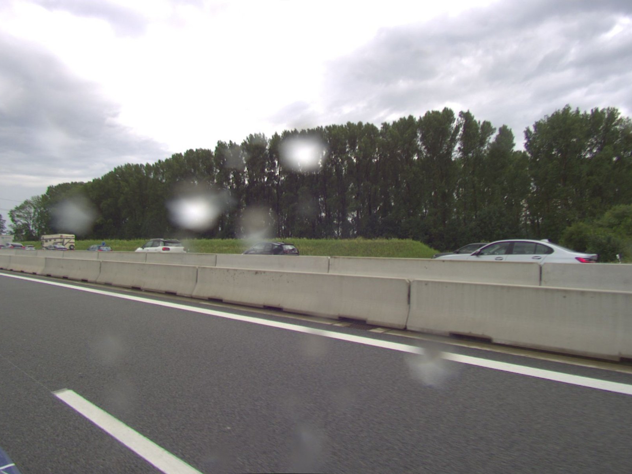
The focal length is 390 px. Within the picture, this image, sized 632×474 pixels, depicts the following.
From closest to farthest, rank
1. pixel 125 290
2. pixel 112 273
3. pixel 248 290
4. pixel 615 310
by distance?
pixel 615 310 → pixel 248 290 → pixel 125 290 → pixel 112 273

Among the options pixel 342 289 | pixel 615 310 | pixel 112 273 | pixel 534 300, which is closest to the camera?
pixel 615 310

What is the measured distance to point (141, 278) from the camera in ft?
39.8

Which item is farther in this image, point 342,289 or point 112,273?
point 112,273

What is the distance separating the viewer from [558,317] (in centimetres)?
544

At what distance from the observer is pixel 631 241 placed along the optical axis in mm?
59402

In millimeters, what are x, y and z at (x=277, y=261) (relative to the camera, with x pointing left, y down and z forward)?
(1441, 877, 14586)

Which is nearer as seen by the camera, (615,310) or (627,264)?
(615,310)

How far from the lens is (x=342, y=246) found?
179 ft

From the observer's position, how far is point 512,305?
5.79 metres

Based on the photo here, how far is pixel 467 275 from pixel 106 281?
11653 mm

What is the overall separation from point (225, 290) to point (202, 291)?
0.84m

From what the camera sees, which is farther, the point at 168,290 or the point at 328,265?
the point at 328,265

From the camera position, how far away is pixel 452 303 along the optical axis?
6284 millimetres

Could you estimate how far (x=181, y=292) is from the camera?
10508mm

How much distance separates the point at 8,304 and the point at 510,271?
12.4m

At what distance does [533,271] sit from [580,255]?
2.52m

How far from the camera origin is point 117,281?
42.5 feet

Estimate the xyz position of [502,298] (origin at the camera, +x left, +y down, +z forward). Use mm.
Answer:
(-2658, 848, 5871)

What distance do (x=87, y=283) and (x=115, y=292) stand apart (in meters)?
4.14

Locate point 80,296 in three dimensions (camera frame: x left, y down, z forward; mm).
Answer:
(6839, 1664, 10975)

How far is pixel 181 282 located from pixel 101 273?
5.15 meters

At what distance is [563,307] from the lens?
542 cm
